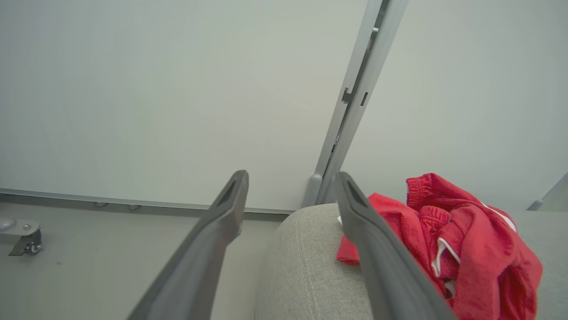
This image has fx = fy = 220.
Q1. How far into the scene is the seat at <301, 266>, counting from the camera?
(A) 78 centimeters
(B) 126 centimeters
(C) 49 centimeters
(D) 30 centimeters
A1. (D) 30 centimeters

Q2. Do you think the clothing at <466, 240> or the spot at <148, 107> is closer to the camera?
(A) the spot at <148, 107>
(B) the clothing at <466, 240>
A2. (B) the clothing at <466, 240>

Q3. Estimate how far the seat at <301, 266> lies from the clothing at <466, 240> in the physical scene.
(A) 19 centimeters
(B) 28 centimeters
(C) 39 centimeters
A3. (A) 19 centimeters

